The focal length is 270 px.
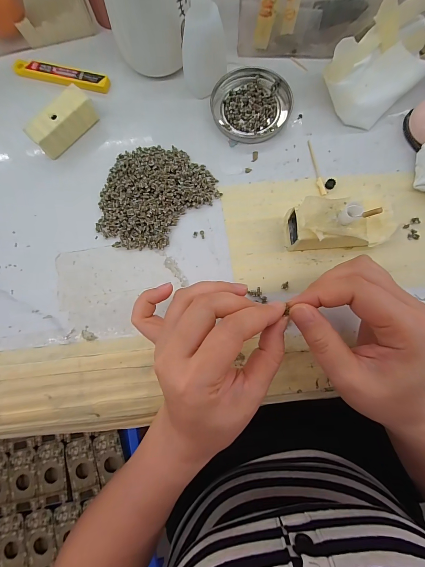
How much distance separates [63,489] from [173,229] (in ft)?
1.693

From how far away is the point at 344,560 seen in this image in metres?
0.176

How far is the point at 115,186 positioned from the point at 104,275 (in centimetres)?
8.6

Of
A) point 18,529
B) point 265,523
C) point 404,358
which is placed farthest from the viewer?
point 18,529

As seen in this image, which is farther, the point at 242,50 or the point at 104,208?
the point at 242,50

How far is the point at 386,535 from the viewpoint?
0.185 meters

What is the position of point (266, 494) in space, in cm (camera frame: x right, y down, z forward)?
(5.5, 21.4, 27.0)

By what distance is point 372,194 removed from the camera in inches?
8.75

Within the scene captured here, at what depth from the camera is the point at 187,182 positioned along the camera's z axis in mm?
255

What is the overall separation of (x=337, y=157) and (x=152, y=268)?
0.690ft

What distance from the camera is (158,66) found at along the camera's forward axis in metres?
0.267

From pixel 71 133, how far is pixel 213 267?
0.632 ft

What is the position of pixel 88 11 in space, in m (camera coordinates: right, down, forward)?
(-0.130, -0.285, 0.280)

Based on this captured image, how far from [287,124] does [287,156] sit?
0.034 metres

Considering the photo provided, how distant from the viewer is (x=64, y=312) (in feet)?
0.808

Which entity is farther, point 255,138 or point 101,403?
point 255,138

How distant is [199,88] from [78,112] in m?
0.120

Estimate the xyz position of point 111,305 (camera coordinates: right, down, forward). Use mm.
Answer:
(-93, 20, 247)

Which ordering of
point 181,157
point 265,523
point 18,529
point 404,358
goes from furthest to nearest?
1. point 18,529
2. point 181,157
3. point 265,523
4. point 404,358

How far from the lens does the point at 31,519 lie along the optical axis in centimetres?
46.4

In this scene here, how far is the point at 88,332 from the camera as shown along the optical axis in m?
0.243

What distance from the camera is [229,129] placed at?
0.882ft

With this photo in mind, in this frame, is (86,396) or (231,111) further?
(231,111)
